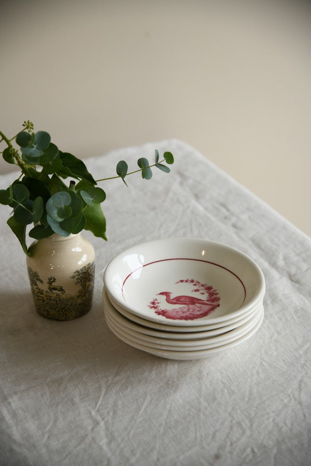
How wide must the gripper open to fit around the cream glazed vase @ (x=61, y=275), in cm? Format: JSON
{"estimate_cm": 6.8}

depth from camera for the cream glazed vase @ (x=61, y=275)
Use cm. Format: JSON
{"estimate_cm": 78.3}

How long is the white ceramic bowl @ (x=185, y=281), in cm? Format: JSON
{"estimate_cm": 17.4}

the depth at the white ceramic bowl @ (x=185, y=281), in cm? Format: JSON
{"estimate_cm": 83.7}

